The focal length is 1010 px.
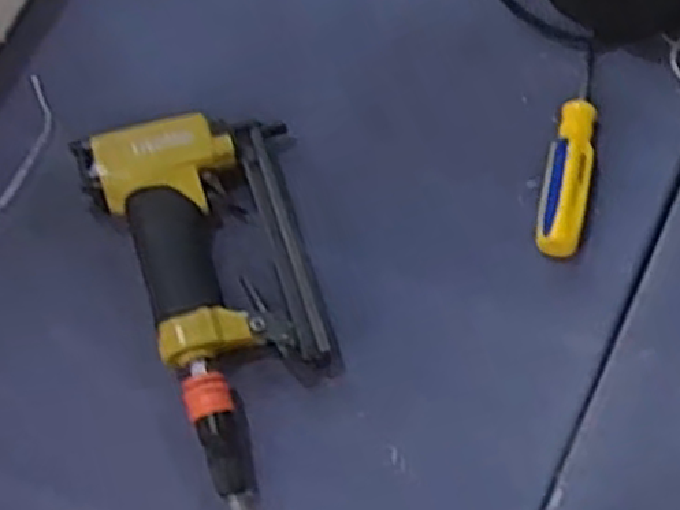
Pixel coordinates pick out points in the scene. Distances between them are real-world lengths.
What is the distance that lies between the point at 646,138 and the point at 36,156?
44.9 centimetres

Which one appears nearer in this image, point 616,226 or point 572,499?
point 572,499

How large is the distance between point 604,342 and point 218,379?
0.26 m

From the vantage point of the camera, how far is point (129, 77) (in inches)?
31.10

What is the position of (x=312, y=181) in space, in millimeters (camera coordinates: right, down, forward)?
(-20, -54, 730)

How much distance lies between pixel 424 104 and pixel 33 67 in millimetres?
306

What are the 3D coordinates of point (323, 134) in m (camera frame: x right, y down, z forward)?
(-0.012, -0.090, 0.751)

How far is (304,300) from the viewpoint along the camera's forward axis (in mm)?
673

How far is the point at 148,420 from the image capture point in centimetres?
66.4

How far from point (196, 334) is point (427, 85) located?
0.883 feet

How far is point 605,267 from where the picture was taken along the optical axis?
2.250 ft

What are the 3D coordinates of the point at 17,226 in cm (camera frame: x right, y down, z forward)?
(-23.4, -2.1, 73.6)

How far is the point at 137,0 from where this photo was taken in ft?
2.64

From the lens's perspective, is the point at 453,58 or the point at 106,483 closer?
the point at 106,483

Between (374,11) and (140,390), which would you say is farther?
(374,11)

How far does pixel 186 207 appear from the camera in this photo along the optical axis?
69.7cm

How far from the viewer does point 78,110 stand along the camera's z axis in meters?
0.78

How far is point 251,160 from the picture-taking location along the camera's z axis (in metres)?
0.71

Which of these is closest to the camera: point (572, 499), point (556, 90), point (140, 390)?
point (572, 499)

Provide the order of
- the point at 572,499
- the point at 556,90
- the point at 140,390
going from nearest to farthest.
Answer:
the point at 572,499 → the point at 140,390 → the point at 556,90

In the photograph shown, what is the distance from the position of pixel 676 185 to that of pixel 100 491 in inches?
17.39

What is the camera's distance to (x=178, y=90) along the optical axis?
77.8 centimetres

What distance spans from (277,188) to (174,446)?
0.19 metres
